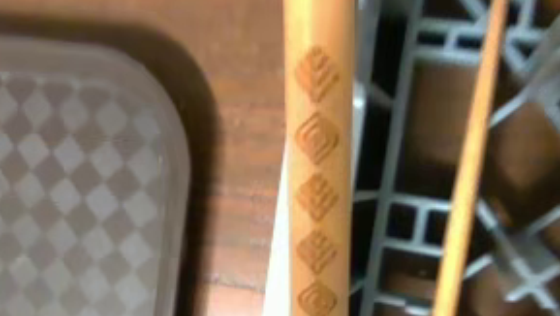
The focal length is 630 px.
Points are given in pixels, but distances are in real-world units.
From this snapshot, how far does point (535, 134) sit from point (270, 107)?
9.9 cm

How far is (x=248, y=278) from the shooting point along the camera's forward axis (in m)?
0.250

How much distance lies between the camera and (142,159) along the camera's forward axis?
0.261 m

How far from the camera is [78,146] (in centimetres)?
27.0

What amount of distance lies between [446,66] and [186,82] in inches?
4.04

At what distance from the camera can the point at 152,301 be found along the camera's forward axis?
10.19 inches

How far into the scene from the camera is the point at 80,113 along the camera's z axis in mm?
270

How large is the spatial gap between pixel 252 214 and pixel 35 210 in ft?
0.321

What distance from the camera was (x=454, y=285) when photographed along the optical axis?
0.191 m

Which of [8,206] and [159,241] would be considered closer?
[159,241]

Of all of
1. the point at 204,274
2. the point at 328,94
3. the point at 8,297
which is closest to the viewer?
the point at 328,94

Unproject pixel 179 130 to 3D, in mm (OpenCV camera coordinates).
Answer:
(-39, -10, 248)

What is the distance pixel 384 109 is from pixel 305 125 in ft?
0.484

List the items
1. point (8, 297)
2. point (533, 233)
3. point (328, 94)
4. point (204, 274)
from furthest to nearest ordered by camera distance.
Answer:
point (8, 297), point (204, 274), point (533, 233), point (328, 94)

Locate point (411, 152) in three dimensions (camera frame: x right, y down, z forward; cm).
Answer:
(4.8, -0.2, 22.7)

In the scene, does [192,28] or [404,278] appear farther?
[192,28]

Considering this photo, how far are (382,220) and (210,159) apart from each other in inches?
3.01

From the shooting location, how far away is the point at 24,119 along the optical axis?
0.911 feet

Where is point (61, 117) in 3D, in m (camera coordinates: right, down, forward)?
(-0.092, -0.016, 0.273)

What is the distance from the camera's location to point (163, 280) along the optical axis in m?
0.256

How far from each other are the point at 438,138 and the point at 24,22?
183mm

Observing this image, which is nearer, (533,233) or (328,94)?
(328,94)

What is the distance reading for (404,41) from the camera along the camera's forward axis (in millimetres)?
221
